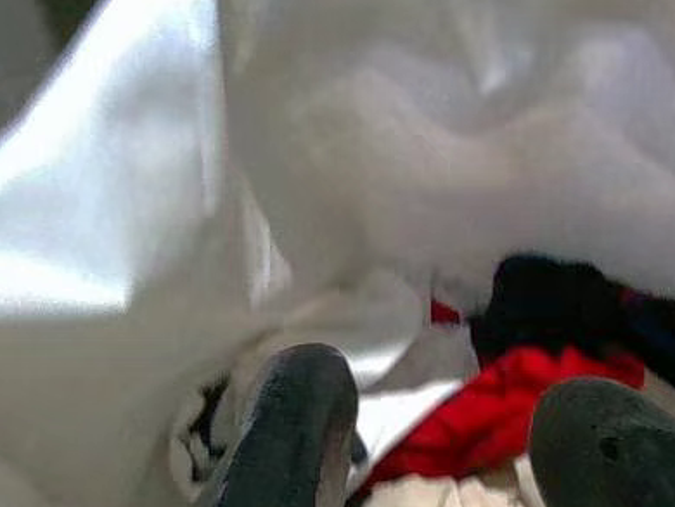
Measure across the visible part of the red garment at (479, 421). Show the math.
Physical span ≈ 14.5 cm
Edges: (366, 487), (591, 358)
Apparent span = √((591 - 366)² + (487 - 358)²) = 259 px
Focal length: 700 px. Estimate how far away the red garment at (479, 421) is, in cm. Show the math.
Distance from the camera = focal length · physical span / apparent span = 700 · 14.5 / 259 = 39.2 cm
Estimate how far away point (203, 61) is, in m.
0.23
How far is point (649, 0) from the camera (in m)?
0.23
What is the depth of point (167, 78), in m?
0.22
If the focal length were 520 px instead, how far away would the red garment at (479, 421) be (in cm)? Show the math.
Distance from the camera = focal length · physical span / apparent span = 520 · 14.5 / 259 = 29.1 cm
